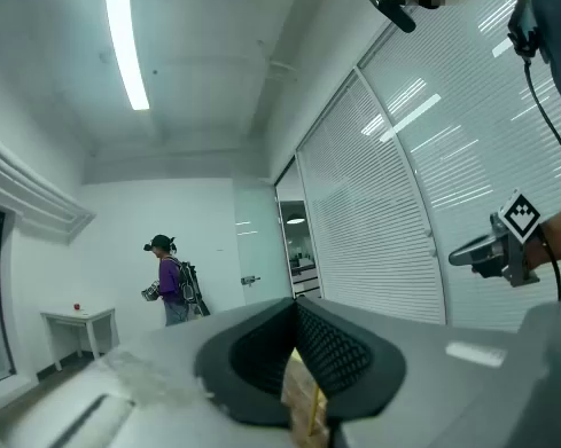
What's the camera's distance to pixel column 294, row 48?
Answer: 132.4 centimeters.
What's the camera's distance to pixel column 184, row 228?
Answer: 218.4 centimeters.
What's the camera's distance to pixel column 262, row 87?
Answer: 169.5 centimeters.
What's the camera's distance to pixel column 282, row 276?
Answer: 240.5 centimeters.
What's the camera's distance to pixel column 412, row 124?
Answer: 67.1 centimeters.
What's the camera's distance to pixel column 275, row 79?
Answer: 165.9 centimeters.
